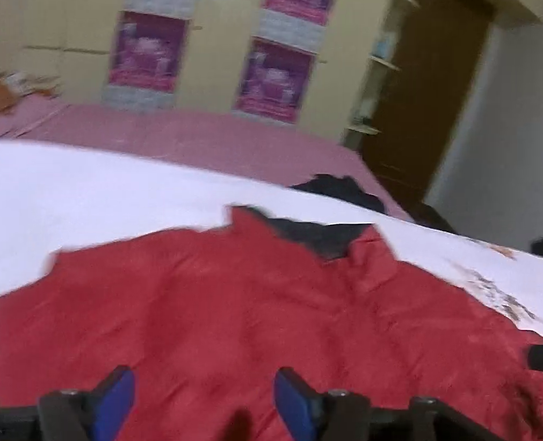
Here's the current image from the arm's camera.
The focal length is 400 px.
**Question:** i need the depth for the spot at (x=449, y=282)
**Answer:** 46.6cm

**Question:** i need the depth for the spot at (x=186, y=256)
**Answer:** 28.9cm

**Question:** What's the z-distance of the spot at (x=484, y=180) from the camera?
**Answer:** 291.7cm

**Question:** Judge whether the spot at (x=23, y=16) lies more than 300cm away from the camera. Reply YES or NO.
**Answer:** NO

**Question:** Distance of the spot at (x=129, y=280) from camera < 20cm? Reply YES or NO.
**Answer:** NO

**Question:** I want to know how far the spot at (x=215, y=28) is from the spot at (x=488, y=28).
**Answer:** 231.3cm

